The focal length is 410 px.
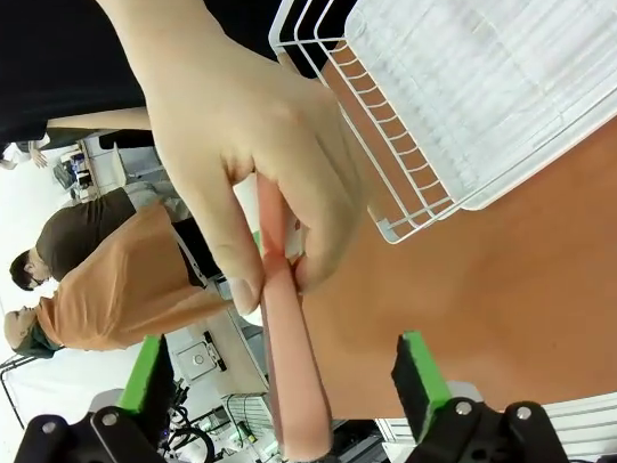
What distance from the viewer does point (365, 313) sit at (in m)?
0.761

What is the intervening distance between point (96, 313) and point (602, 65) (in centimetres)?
160.4

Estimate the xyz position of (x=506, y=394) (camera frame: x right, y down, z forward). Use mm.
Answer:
(290, 235, 520)

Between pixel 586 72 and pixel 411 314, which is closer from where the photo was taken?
pixel 586 72

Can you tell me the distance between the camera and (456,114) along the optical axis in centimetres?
46.5

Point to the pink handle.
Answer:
[284,351]

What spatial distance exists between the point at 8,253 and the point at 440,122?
5290 millimetres

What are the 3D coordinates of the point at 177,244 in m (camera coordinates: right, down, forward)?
(-0.539, 0.054, 1.641)

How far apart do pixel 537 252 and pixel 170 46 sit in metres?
0.431

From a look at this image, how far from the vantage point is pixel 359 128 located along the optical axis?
62.1cm

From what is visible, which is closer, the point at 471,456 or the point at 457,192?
the point at 471,456

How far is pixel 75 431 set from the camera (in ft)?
0.301

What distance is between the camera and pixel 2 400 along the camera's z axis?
3.377 metres

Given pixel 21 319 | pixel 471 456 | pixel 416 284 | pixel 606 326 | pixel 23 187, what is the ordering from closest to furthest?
pixel 471 456
pixel 606 326
pixel 416 284
pixel 21 319
pixel 23 187

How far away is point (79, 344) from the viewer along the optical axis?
1.400 metres

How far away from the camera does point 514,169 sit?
1.387 feet

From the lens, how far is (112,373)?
2.634 meters

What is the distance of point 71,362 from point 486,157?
300.4 cm
